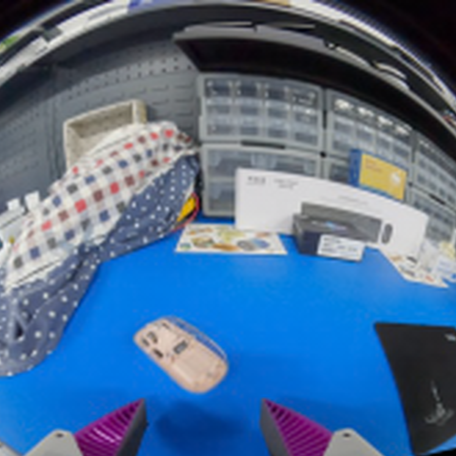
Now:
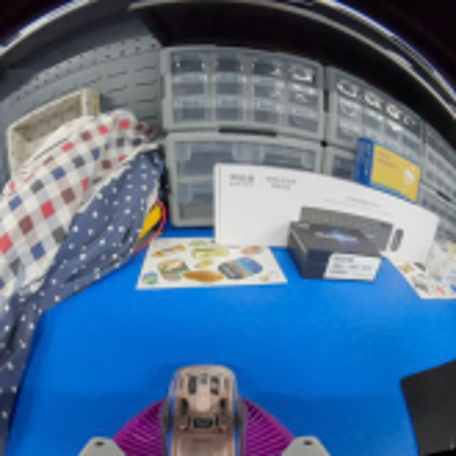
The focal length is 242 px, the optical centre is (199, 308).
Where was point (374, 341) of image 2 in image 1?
[352, 295]
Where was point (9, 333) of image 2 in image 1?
[74, 270]
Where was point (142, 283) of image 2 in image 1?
[179, 248]
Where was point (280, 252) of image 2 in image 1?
[286, 238]
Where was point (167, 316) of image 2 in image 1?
[197, 267]
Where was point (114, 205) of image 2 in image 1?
[161, 193]
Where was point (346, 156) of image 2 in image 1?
[342, 164]
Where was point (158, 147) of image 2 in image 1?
[195, 154]
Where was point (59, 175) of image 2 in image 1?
[123, 165]
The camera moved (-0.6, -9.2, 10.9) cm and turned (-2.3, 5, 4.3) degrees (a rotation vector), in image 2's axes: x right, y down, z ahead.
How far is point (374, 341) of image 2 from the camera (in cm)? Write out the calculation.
In image 1: (352, 295)
Lens distortion: too large to triangulate
Depth ≈ 24.3 cm
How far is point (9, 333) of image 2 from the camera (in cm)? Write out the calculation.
In image 1: (74, 270)
Lens distortion: too large to triangulate
Depth ≈ 22.9 cm
